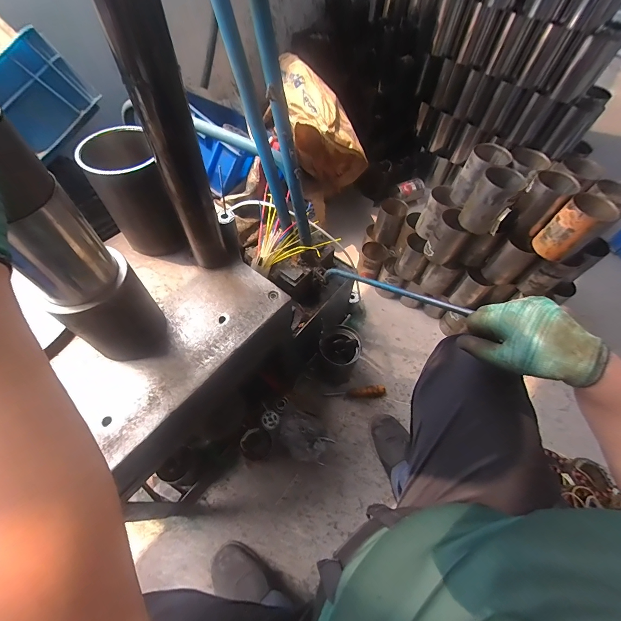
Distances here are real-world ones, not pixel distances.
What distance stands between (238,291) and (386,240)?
2.180ft

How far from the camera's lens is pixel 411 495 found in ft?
1.631

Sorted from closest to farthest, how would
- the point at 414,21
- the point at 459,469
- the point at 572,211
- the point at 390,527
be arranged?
the point at 390,527
the point at 459,469
the point at 572,211
the point at 414,21

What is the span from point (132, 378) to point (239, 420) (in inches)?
16.25

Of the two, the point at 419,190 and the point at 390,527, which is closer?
the point at 390,527

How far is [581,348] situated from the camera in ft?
1.100

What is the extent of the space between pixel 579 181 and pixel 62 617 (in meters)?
1.009

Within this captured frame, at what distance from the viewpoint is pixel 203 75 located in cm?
97.1

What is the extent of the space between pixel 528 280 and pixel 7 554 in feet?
3.295

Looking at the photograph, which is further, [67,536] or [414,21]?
[414,21]

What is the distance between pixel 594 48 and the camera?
0.921m

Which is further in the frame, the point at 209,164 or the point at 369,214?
the point at 369,214

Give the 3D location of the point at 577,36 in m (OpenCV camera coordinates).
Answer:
(0.818, -0.840, 0.939)

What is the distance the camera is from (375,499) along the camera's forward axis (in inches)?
31.16

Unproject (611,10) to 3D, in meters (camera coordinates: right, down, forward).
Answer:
(0.857, -0.853, 0.872)

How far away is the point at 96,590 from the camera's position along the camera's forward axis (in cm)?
14.5

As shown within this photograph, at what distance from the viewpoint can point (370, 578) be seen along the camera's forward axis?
1.097ft

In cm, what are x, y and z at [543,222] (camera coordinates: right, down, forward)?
(56.8, -21.5, 74.5)

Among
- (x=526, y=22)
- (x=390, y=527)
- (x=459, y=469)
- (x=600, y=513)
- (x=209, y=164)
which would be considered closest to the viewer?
(x=600, y=513)

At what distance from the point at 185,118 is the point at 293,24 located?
45.66 inches

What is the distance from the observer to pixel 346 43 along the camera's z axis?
1.176 metres

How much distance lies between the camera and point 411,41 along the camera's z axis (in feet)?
3.718

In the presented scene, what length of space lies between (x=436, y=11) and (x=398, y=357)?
1.240m
